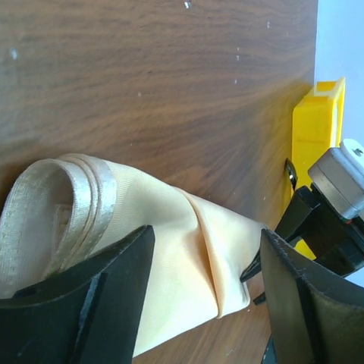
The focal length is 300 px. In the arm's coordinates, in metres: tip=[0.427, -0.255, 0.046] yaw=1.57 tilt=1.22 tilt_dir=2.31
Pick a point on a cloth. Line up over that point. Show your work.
Cloth: pixel (180, 251)
Where the gripper would land: (167, 226)
Offset right in the picture ≈ 0.009 m
Offset up in the picture ≈ -0.017 m
Picture right, in the arm's axes = (cos(yaw), sin(yaw)) = (cos(1.57), sin(1.57)) = (0.001, 1.000)
Picture up, in the arm's axes = (-sin(yaw), cos(yaw)) = (-1.000, 0.001)
Move = offset right · picture right + offset up · picture up = 0.009 · (0.001, 1.000) + (-0.017) · (-1.000, 0.001) = (0.017, 0.009) m
Target = tip + move = (0.427, -0.255) + (0.017, 0.009) = (0.444, -0.246) m
Distance to move = √(0.017² + 0.009²) = 0.019 m
Lined up before moving (within 0.02 m)? 0.019 < 0.02, so yes
